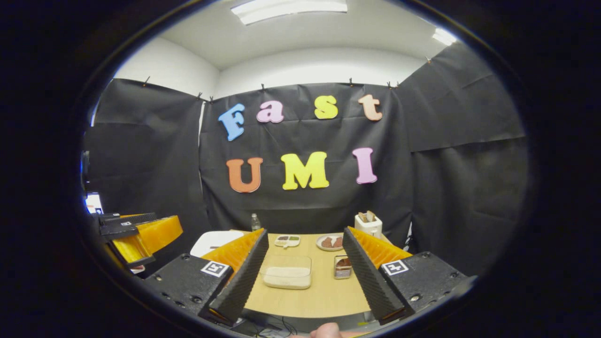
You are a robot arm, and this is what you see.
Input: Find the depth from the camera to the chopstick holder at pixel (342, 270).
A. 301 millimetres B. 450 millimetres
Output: B
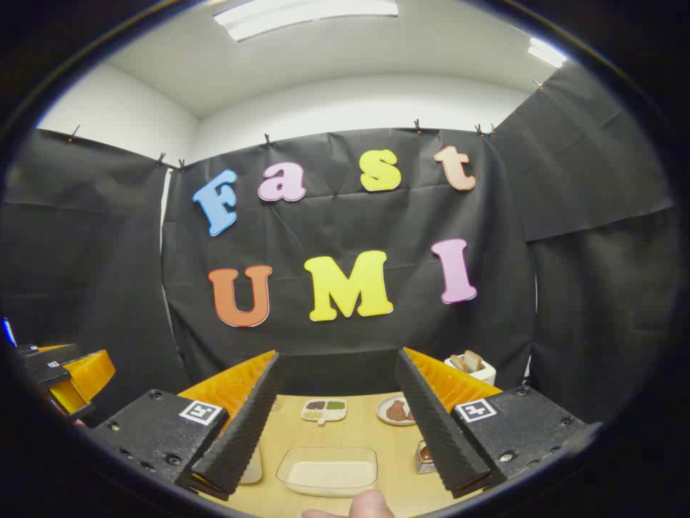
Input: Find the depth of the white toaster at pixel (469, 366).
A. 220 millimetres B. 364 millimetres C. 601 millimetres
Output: C
